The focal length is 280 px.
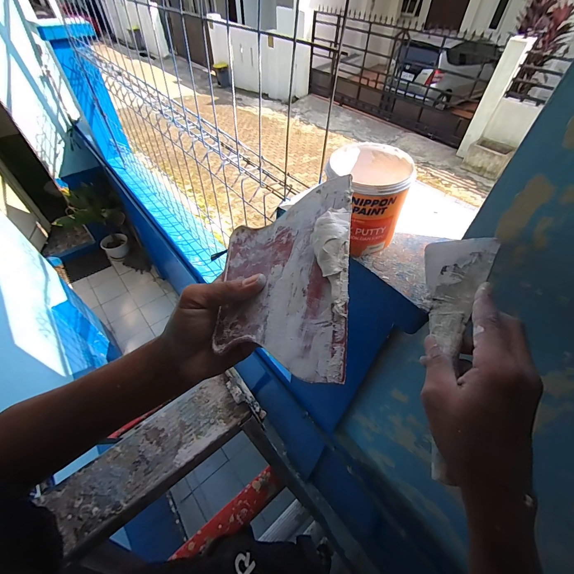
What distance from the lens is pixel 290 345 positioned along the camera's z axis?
0.664ft

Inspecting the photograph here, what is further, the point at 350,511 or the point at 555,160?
the point at 350,511

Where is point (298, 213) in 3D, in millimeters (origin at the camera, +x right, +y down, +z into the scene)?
(11, -67, 256)

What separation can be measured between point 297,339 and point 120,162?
2.565m

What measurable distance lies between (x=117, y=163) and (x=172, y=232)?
41.51 inches

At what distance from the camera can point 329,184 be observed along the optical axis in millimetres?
249

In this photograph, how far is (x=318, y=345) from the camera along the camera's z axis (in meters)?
0.191

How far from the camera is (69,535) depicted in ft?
1.064

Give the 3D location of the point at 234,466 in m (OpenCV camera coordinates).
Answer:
(-0.384, 1.321, 2.072)

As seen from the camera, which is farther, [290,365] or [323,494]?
[323,494]

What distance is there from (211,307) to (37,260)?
7.428ft

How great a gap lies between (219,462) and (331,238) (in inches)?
91.76

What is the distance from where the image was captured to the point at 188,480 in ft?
6.432

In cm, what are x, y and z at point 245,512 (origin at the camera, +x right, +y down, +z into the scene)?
(-8.4, 45.2, 56.5)

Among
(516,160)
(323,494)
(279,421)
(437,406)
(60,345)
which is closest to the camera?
(437,406)

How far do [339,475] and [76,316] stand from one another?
7.286 ft

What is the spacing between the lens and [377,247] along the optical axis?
40.1 centimetres

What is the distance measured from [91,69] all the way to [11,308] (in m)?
1.447

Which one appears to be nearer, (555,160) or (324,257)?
(324,257)

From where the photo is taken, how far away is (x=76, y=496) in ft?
1.143

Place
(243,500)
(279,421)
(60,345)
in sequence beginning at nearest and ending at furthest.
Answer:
(243,500)
(60,345)
(279,421)

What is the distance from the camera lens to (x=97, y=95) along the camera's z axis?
176.9cm

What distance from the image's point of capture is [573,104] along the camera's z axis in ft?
0.687
